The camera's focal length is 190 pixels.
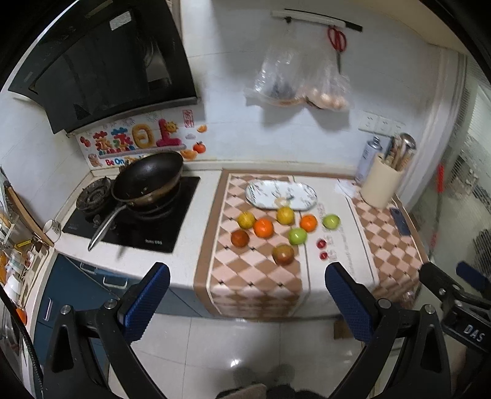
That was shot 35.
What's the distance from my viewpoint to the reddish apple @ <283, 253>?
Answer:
Around 505 mm.
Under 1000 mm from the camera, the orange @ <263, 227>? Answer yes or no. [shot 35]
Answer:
Yes.
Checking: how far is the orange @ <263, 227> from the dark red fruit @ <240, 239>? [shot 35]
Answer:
Around 81 mm.
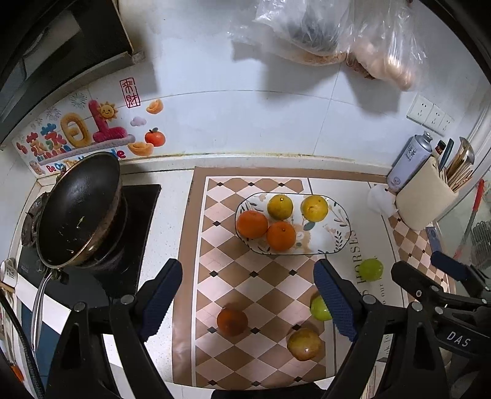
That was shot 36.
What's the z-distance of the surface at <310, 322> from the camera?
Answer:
Around 317 mm.
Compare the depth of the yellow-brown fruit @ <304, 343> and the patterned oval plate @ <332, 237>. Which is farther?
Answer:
The patterned oval plate.
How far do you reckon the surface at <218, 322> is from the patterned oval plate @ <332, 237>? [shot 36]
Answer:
Around 314 mm.
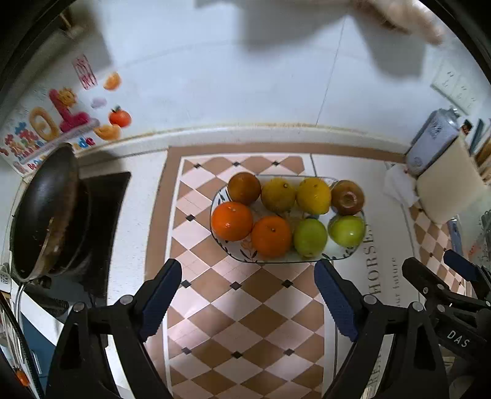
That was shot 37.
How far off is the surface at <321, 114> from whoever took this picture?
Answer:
Around 347 mm.
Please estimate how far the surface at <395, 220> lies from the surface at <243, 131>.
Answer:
Around 394 mm.
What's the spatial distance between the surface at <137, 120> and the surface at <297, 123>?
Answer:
Around 360 mm.
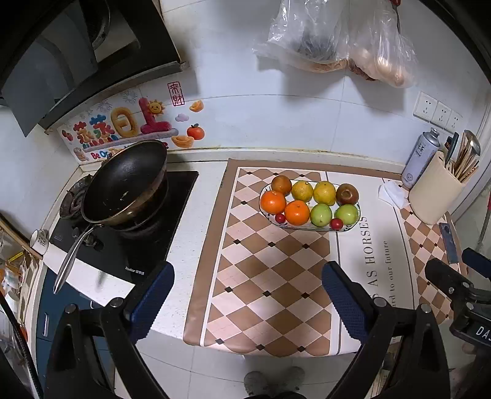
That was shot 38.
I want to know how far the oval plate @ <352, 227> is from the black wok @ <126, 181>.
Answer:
Around 703 mm.
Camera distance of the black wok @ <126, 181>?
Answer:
Around 529 mm.
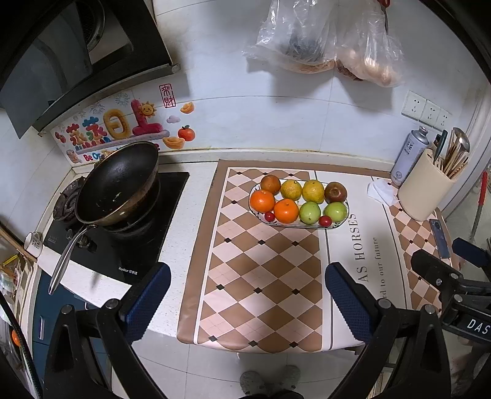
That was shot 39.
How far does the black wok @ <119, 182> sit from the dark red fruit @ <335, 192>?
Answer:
Around 665 mm.
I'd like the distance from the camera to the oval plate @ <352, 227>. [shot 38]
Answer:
Around 441 mm.
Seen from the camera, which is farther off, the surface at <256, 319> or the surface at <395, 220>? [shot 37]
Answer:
The surface at <395, 220>.
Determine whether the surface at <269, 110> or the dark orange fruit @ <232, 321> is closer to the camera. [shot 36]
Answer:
The dark orange fruit @ <232, 321>.
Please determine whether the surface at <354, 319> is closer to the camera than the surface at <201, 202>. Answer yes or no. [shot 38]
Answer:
Yes.
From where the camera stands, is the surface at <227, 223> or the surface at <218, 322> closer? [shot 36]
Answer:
The surface at <218, 322>.
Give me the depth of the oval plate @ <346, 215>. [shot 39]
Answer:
Around 431 mm.
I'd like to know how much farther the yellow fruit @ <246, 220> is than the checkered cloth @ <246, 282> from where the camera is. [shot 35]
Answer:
Around 109 mm.
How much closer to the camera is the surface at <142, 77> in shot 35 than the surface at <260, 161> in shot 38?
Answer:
243 mm.
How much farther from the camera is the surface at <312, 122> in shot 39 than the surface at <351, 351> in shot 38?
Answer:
236 mm.
